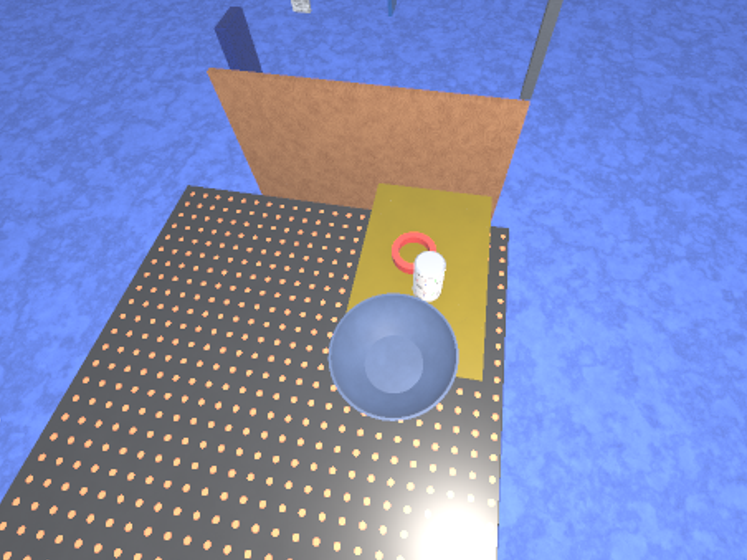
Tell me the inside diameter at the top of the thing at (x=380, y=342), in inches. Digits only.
10
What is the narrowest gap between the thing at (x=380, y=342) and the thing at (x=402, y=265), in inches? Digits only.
4
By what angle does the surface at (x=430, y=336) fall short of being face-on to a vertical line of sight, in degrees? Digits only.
45
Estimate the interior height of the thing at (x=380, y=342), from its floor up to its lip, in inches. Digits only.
3
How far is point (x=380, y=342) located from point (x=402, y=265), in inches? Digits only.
7
